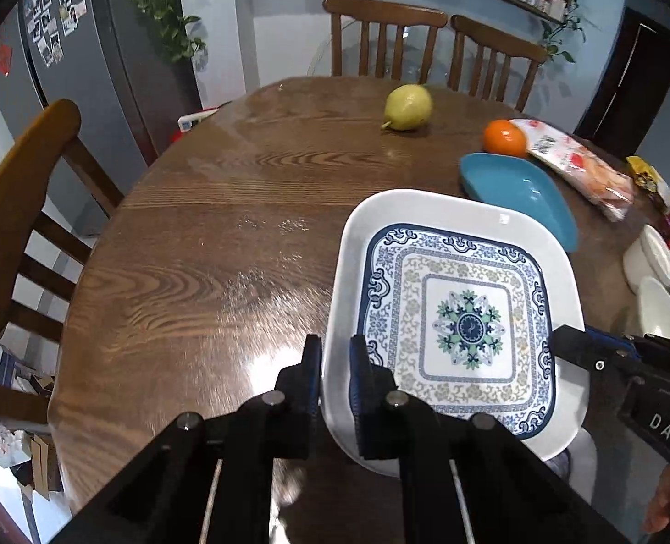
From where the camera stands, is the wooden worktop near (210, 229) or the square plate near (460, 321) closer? square plate
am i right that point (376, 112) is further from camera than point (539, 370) Yes
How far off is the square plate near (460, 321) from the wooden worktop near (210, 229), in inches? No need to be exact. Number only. 8
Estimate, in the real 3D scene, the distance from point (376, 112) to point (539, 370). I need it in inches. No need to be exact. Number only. 14
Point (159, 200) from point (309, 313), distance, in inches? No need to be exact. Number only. 8
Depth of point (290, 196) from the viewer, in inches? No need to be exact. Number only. 10
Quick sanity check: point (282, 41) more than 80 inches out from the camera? No
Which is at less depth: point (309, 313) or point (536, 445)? point (536, 445)
